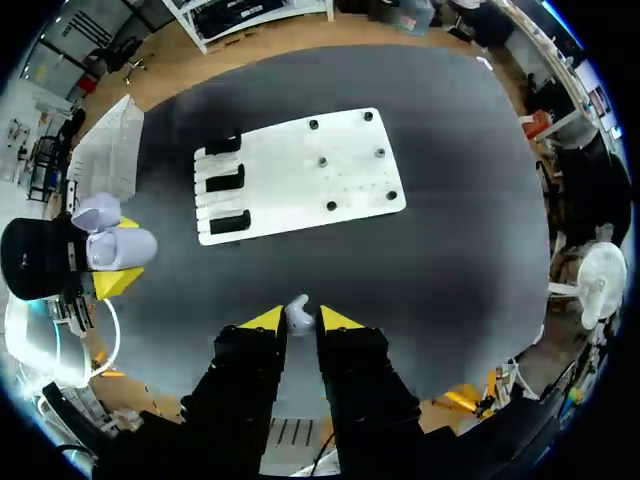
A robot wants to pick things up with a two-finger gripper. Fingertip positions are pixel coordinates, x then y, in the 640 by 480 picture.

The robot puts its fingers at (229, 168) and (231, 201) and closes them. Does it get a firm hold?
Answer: Yes

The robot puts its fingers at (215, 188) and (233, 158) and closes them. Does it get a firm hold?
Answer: No

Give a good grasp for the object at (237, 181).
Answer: [[229, 171], [232, 198]]

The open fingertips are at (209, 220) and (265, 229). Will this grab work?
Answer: Yes

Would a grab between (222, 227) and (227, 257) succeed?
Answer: No

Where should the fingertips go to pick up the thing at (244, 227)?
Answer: [[234, 210], [238, 240]]

